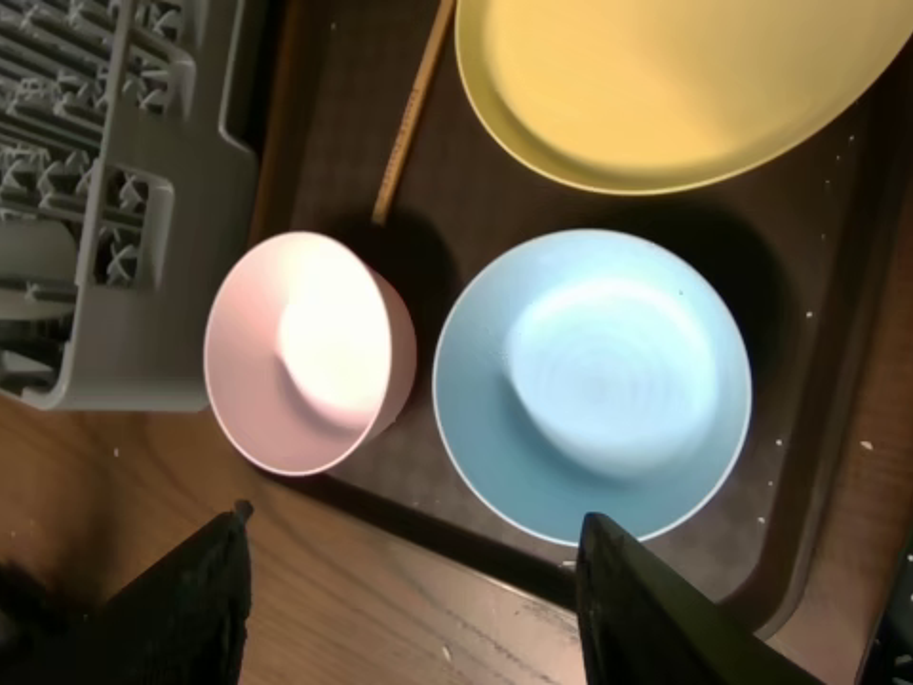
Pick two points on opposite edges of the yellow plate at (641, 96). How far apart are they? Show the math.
Real size ≈ 15.4 cm
Edge pixels: (468, 97), (858, 97)
Size in the image = 858 − 468 = 390 px
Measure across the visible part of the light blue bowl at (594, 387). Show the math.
Real size ≈ 12.0 cm
Edge pixels: (434, 388), (750, 388)
Size in the image = 750 − 434 = 316 px
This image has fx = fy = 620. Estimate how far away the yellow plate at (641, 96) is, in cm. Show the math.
Depth = focal length × real size / size in the image = 620 × 15.4 / 390 = 24.5 cm
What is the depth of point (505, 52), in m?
0.300
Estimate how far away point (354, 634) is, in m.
0.336
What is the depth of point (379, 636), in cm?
32.8
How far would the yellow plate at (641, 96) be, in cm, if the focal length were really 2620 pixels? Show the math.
Depth = focal length × real size / size in the image = 2620 × 15.4 / 390 = 103.5 cm
